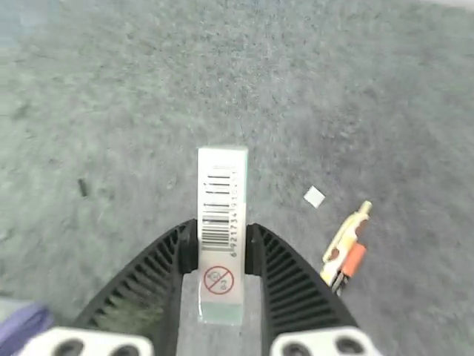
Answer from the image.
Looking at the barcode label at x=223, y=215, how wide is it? About 0.5 in.
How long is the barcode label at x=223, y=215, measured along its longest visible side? About 1.2 in.
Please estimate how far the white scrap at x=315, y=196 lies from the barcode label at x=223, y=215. About 6.2 in.
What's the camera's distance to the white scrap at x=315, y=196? About 10.4 in.
